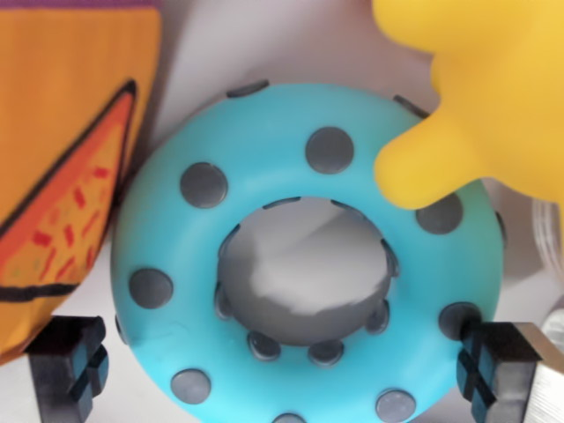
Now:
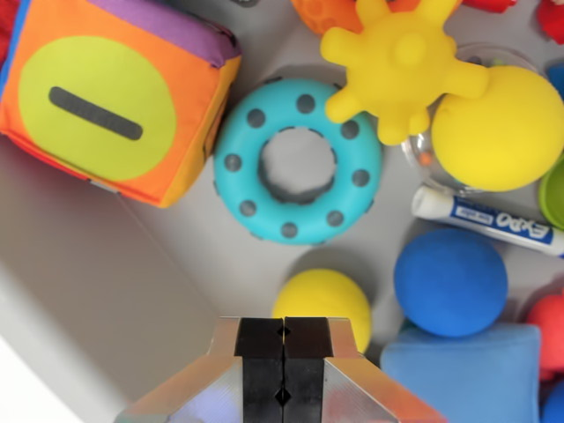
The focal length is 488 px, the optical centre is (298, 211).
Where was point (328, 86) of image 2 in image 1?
[386, 107]
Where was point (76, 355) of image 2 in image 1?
out of view
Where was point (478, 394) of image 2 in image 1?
out of view
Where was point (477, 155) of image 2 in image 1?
out of view
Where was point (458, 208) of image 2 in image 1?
out of view
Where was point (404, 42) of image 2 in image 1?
out of view
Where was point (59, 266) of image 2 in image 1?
out of view
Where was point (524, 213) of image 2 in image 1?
out of view
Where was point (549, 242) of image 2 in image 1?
out of view
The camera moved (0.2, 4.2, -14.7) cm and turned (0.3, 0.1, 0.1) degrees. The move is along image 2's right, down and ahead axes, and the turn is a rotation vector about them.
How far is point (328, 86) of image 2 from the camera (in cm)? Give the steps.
Same point in image 1: (386, 107)
Lens distortion: small
With the camera's turn undone = (386, 107) rotated by (-0.3, -0.1, -0.1) degrees = (385, 110)
Disparity in x = 385 - 328 = 57 px
Pixels from centre = 385 - 298 = 87 px
Depth = (focal length × move right - pixels from centre × move ahead) / disparity = (488 × 0.2 - 87 × (-14.7)) / 57 = (97.6 - (-1278.9)) / 57 = 1376.5 / 57 = 24.1 cm
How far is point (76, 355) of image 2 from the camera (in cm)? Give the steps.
Same point in image 1: out of view, so can't triangulate
Depth ≈ 19.1 cm
